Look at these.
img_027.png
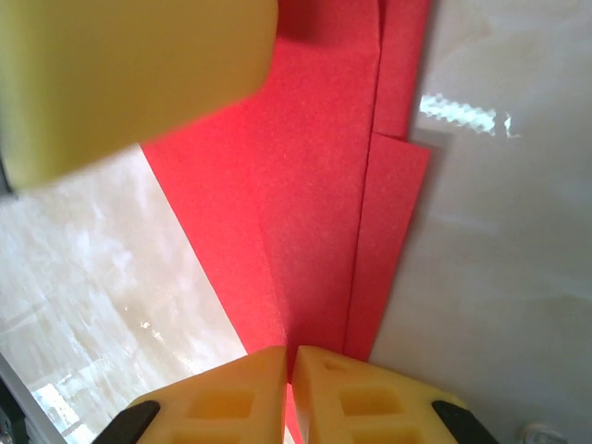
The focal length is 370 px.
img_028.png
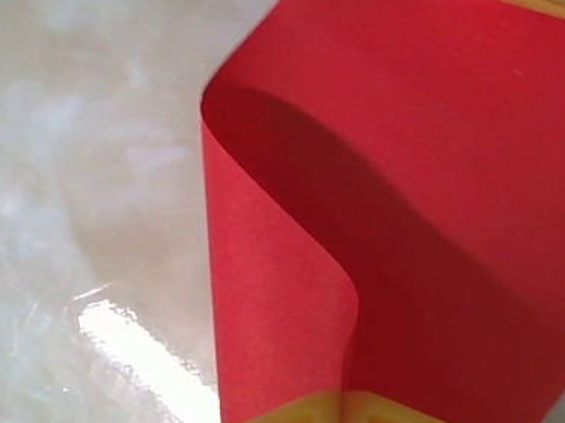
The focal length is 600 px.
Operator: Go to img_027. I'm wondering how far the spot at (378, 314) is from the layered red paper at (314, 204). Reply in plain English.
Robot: Approximately 2.6 cm.
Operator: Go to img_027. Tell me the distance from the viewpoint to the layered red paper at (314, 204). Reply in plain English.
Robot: 7.4 cm, roughly.
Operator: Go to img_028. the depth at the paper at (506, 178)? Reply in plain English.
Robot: 11.3 cm from the camera.
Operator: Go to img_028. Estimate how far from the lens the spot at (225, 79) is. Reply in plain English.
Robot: Around 13.4 cm.
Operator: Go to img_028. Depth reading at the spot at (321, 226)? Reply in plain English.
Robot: The spot at (321, 226) sits about 12.5 cm away.
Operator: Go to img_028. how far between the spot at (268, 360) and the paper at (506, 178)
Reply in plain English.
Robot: My estimate is 6.2 cm.
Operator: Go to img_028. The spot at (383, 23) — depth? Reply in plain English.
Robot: It's roughly 12.4 cm from the lens.
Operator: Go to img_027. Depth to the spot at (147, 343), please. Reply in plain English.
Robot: It's about 13.6 cm away.
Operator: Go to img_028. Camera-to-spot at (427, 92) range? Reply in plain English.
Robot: 12.0 cm, roughly.
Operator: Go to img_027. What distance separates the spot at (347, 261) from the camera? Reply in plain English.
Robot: Close to 7.4 cm.
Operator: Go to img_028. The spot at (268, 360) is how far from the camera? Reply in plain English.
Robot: The camera is 12.7 cm from the spot at (268, 360).
